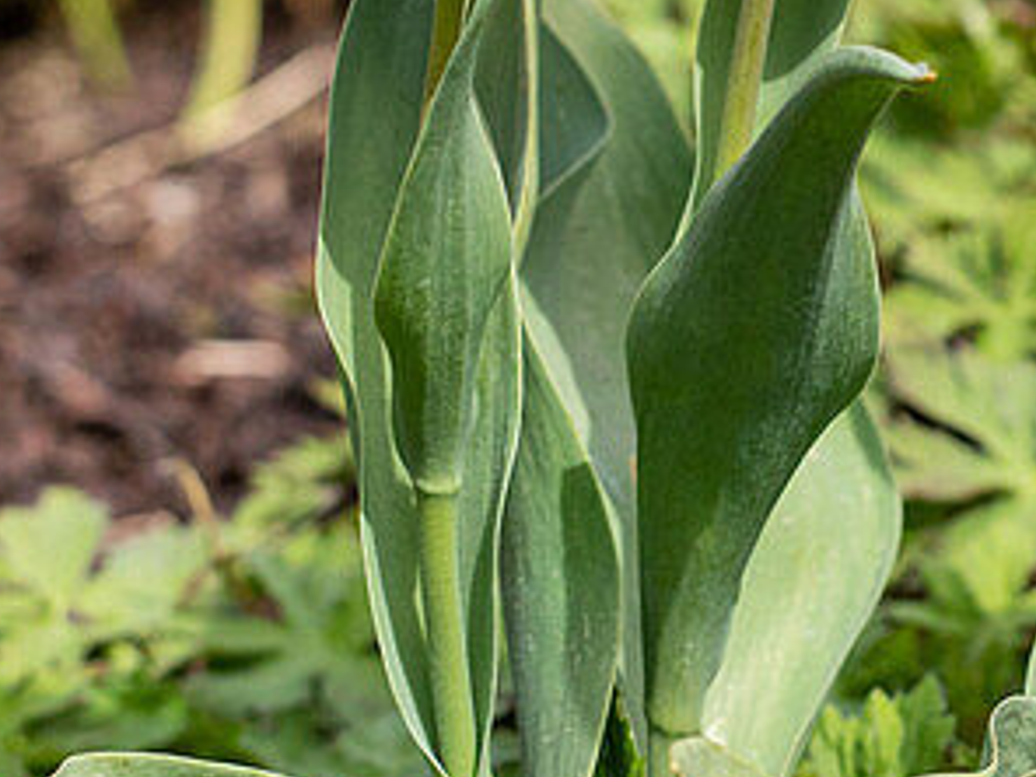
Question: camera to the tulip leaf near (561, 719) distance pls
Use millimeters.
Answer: about 750 millimetres

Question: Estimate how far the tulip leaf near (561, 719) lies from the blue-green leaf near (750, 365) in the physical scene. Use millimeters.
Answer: about 77 millimetres

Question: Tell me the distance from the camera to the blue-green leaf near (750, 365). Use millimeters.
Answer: about 704 millimetres

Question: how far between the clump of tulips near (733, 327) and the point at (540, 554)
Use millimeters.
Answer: about 68 millimetres

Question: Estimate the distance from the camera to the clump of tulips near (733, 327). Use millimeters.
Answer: about 700 millimetres

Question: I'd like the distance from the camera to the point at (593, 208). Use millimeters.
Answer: about 771 millimetres

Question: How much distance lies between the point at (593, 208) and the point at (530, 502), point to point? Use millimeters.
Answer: about 53 millimetres

